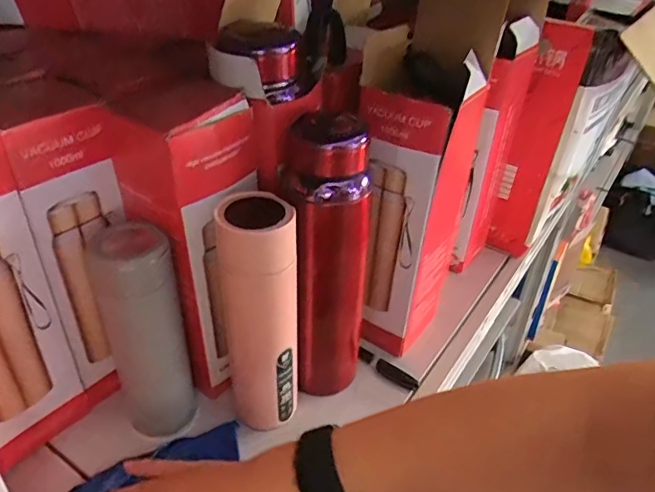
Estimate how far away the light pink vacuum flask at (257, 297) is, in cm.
47.4
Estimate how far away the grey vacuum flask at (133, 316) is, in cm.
48.9
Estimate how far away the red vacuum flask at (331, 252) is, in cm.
49.5
